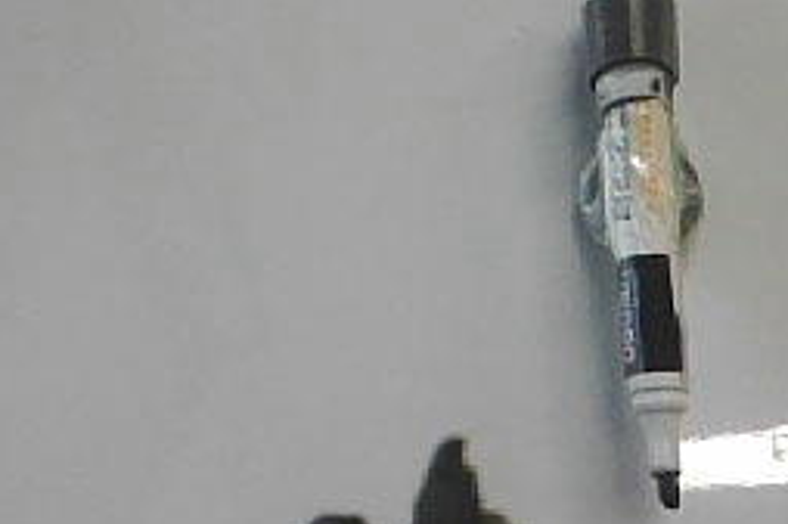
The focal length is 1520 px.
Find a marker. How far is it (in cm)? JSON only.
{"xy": [637, 187], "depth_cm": 35.7}
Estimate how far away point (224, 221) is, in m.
0.393
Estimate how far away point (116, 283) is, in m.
0.392
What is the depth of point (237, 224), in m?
0.393
